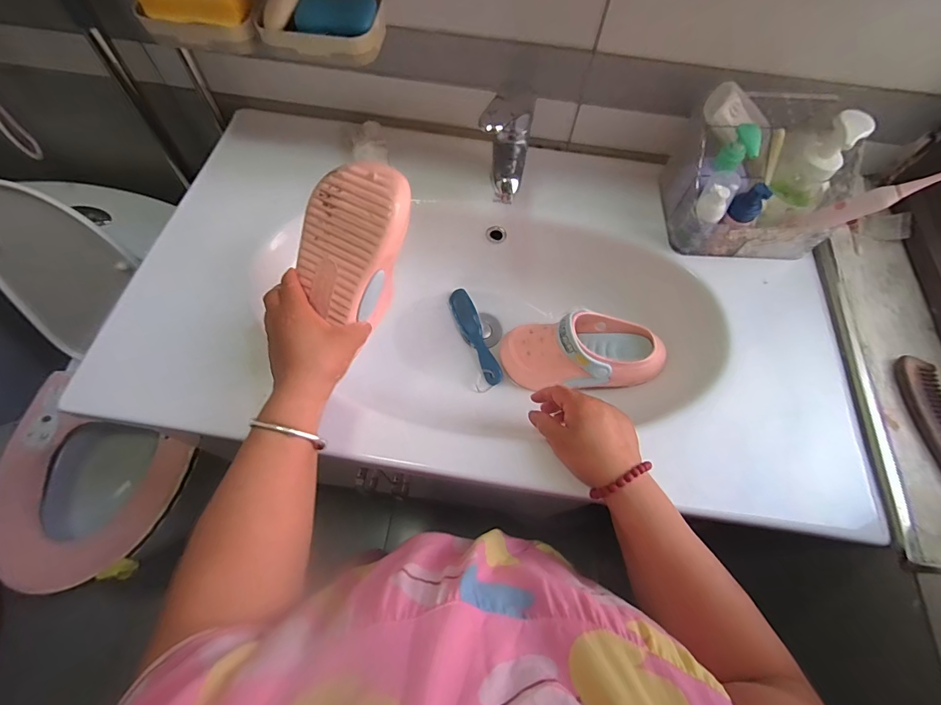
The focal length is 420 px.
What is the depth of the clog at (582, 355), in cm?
57.0
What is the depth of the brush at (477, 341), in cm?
63.5
